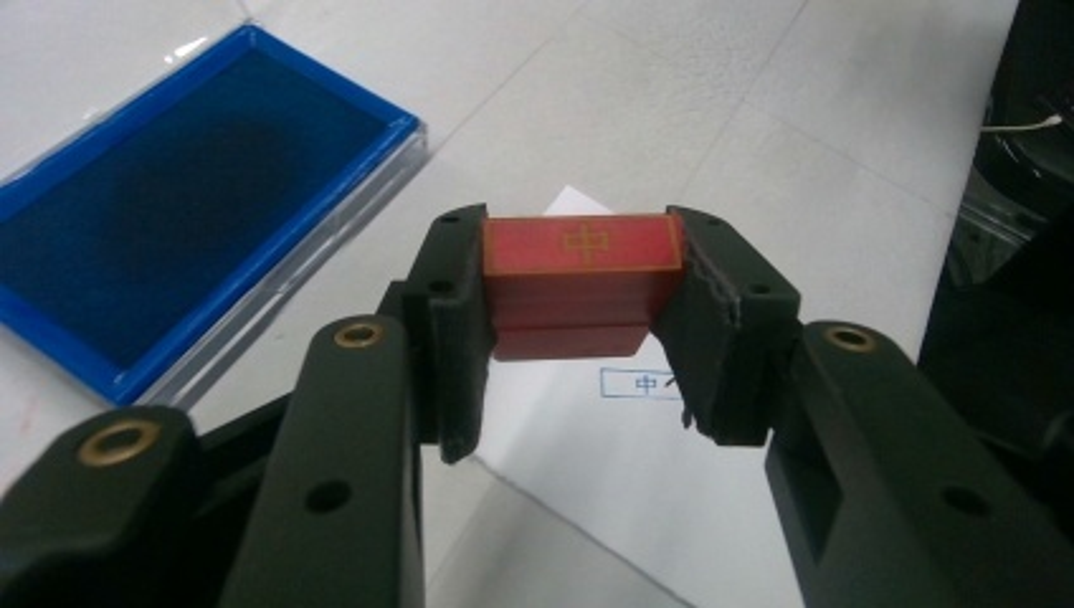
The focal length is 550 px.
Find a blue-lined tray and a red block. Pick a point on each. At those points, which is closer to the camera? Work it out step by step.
Blue-lined tray: at (155, 221), depth ~ 17.3 cm
Red block: at (583, 272), depth ~ 8.1 cm
Comparison: 8.1 < 17.3
Closer: red block
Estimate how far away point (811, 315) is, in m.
0.208
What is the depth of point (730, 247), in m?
0.087
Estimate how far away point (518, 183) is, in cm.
21.7
